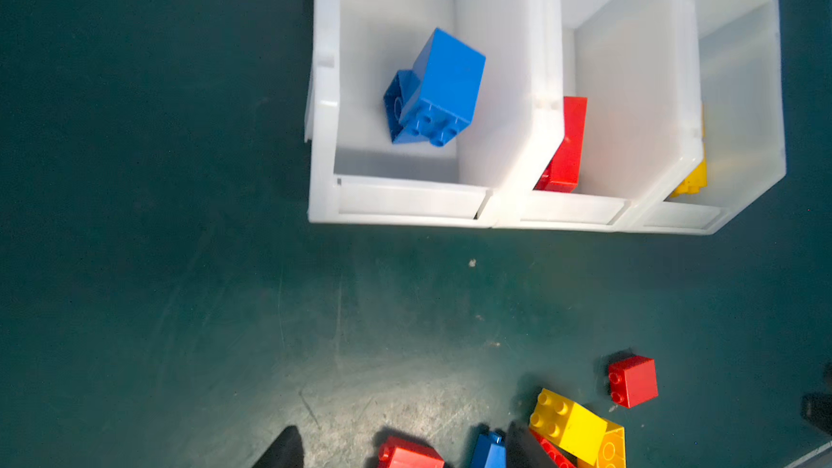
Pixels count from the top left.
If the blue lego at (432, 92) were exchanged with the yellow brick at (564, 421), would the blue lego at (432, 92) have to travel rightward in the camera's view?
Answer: yes
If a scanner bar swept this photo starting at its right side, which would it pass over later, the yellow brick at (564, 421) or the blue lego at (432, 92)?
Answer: the blue lego
